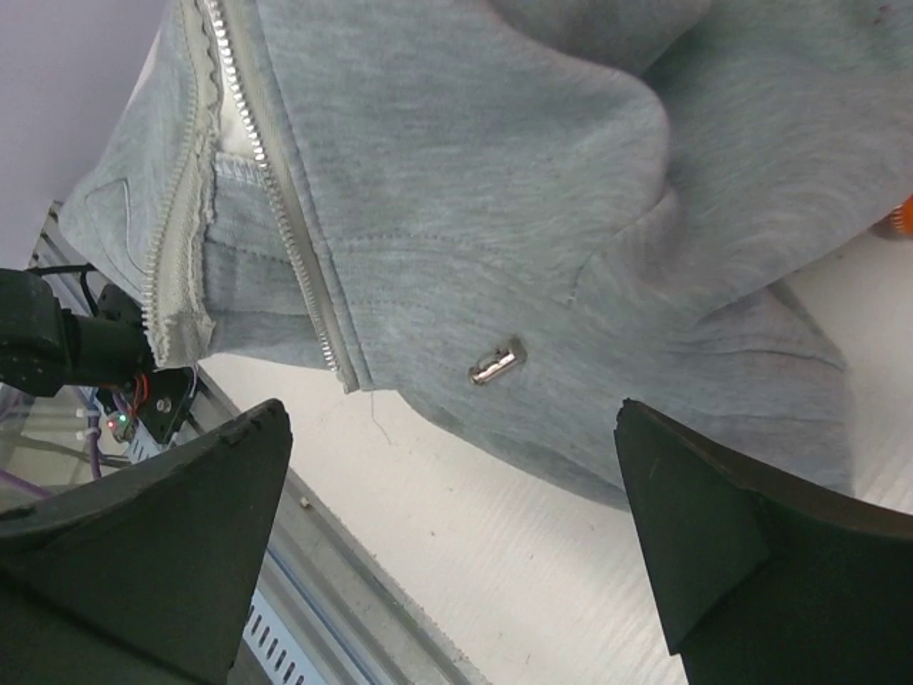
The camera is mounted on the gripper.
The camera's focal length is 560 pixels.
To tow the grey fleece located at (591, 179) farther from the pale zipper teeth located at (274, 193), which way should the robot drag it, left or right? right
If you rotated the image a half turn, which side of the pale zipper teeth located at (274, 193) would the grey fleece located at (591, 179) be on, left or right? left
